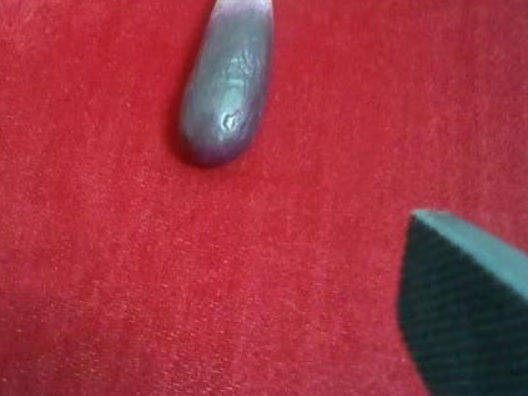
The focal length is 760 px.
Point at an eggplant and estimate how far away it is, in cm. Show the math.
Location: (227, 86)
Opposite edges: (199, 49), (270, 68)
Span in pixels = √((270 - 199)² + (68 - 49)²) = 73 px
Actual span ≈ 4.1 cm
Distance from the camera = focal length × actual span / span in pixels = 760 × 4.1 / 73 = 42.7 cm
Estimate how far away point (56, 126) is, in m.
0.432
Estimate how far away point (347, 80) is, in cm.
43.7
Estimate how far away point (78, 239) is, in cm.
39.3
